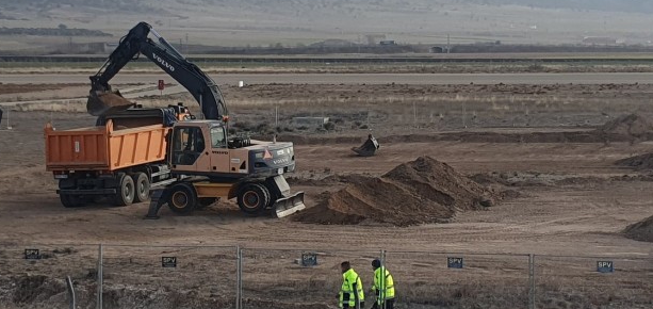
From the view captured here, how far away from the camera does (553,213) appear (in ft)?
97.3

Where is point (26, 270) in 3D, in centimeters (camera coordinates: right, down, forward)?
(-548, 210, 2259)

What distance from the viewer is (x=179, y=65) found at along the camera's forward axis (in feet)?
111

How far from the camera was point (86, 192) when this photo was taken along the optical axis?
99.5ft

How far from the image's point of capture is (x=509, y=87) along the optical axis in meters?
76.6

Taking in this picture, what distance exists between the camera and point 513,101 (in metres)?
64.1

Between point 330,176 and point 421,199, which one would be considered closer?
point 421,199

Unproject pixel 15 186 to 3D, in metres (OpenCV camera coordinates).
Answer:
(-8.81, 0.92, 35.02)

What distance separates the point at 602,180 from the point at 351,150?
440 inches

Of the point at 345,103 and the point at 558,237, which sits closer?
the point at 558,237

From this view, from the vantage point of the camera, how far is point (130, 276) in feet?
71.1

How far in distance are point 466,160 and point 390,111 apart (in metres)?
18.9

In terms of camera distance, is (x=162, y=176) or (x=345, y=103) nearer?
(x=162, y=176)

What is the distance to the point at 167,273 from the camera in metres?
21.9

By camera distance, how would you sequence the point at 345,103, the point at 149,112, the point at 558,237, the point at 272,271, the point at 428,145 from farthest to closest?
the point at 345,103, the point at 428,145, the point at 149,112, the point at 558,237, the point at 272,271

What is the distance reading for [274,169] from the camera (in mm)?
28788

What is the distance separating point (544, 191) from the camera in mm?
33492

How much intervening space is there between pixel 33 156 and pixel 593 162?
19.1 meters

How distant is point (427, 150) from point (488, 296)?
965 inches

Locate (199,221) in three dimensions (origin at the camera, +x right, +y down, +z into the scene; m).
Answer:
(-2.95, 1.54, 28.70)

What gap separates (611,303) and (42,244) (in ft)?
39.7

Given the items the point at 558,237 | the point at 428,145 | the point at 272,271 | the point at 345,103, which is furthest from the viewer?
the point at 345,103

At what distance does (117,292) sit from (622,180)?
61.6 feet
